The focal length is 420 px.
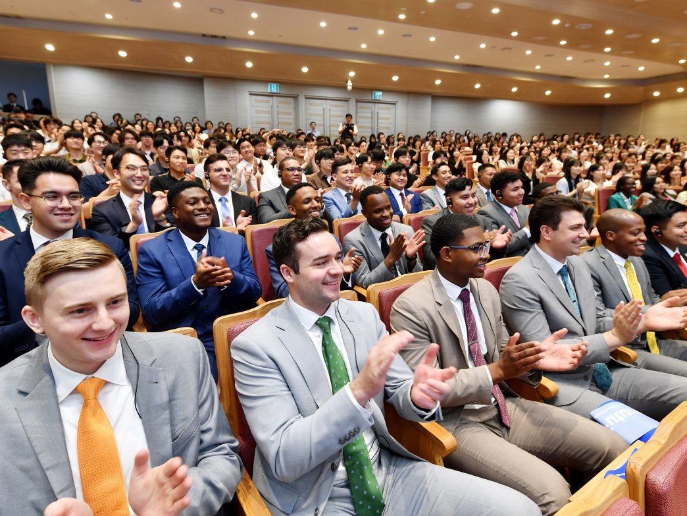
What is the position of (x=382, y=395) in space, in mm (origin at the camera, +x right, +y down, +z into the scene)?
(138, 479, 1459)

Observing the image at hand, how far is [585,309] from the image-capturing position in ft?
6.75

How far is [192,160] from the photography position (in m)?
7.33

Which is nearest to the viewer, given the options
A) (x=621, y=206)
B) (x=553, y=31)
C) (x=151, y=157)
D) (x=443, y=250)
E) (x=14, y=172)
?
(x=443, y=250)

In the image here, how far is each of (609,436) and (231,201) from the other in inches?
121

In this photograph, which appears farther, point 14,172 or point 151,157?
point 151,157

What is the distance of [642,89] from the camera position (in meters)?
15.9

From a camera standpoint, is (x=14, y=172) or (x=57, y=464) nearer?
(x=57, y=464)

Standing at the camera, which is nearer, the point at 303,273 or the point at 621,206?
the point at 303,273

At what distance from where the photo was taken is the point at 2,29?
9056 millimetres

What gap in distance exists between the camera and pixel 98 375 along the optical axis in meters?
1.04

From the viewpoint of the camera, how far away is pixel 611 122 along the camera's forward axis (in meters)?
19.1

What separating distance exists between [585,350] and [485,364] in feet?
1.28

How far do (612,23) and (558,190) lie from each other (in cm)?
558

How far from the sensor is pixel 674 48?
32.5 ft

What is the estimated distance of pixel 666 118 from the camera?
1656 cm

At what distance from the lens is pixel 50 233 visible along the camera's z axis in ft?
6.30

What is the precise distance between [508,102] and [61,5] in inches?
630

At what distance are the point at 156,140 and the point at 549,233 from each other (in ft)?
16.7

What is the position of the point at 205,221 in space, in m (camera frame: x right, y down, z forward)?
(-0.71, -0.19, 2.21)

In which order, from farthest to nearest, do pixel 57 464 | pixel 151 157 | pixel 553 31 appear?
1. pixel 553 31
2. pixel 151 157
3. pixel 57 464

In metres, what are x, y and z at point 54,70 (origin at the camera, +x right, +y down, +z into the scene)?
(-7.95, -5.16, 11.97)

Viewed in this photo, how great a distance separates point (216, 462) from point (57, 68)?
14.5m
